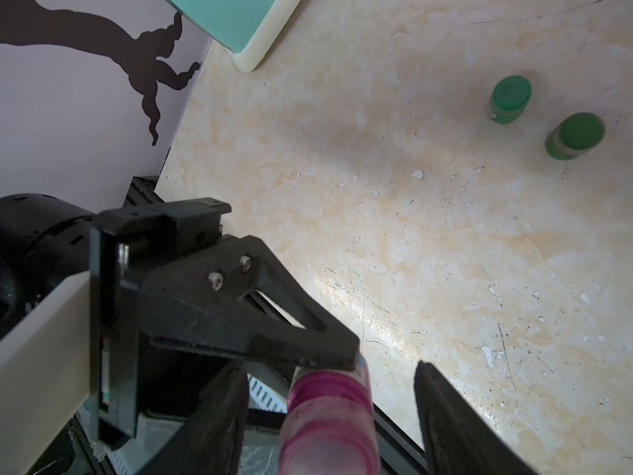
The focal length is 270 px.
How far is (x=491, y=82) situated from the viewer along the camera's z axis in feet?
0.929

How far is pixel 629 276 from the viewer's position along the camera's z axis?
0.233m

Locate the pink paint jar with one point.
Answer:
(330, 414)

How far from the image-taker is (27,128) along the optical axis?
1.405 ft

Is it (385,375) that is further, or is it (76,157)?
(76,157)

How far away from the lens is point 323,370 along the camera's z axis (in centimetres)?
10.1

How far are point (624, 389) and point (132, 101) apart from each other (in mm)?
782

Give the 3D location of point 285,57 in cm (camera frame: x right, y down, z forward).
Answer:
(-4.7, -26.1, 40.9)

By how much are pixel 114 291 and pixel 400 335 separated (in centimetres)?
30.2

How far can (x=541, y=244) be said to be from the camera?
263 millimetres

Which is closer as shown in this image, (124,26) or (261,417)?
(261,417)

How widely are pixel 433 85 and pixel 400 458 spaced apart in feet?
1.395

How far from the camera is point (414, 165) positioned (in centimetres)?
32.1

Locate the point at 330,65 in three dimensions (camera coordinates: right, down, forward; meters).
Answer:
(0.021, -0.230, 0.374)

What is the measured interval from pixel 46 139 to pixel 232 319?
57.2cm

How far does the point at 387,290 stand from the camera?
13.21 inches

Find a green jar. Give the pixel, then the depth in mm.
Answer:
[510,97], 247 mm

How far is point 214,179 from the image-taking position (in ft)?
1.561

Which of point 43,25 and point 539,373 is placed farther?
point 43,25
